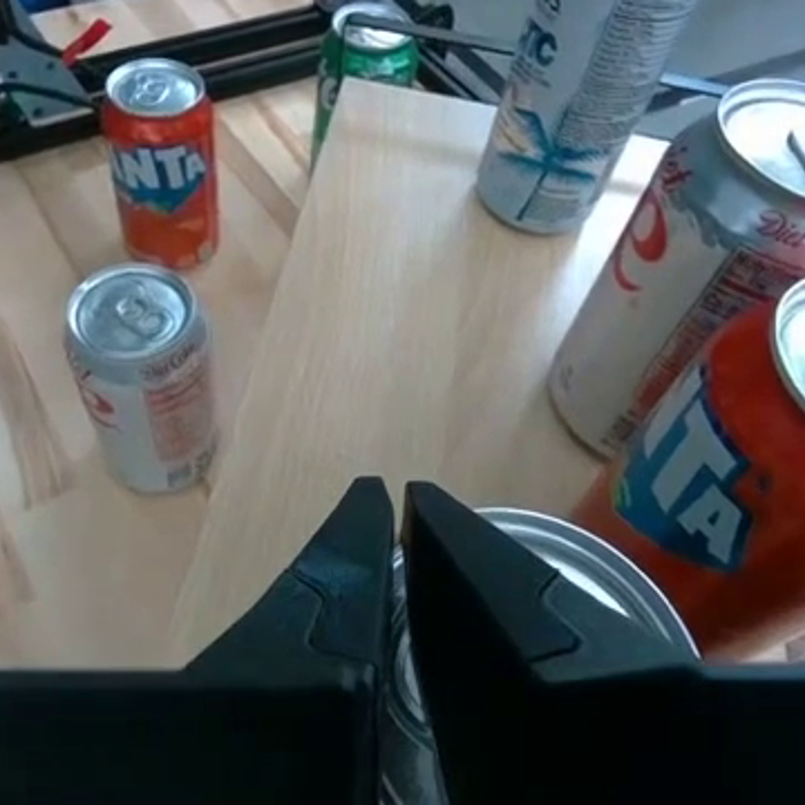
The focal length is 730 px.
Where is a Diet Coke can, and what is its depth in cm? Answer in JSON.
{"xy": [785, 188], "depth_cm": 17.2}
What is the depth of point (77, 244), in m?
0.499
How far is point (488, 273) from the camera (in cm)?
31.8
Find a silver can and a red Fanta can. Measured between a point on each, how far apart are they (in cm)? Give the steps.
Silver can: pixel (135, 336), depth ≈ 31.1 cm
Red Fanta can: pixel (159, 108), depth ≈ 40.0 cm
Offset in the image plane ≈ 13.4 cm
Depth offset = 40.0 - 31.1 = 8.9 cm
Straight-line distance = sqrt(offset in the image plane^2 + depth offset^2) = sqrt(13.4^2 + 8.9^2) = 16.1 cm
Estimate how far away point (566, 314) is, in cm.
31.0
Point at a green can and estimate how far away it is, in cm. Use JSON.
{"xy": [370, 54], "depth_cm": 45.4}
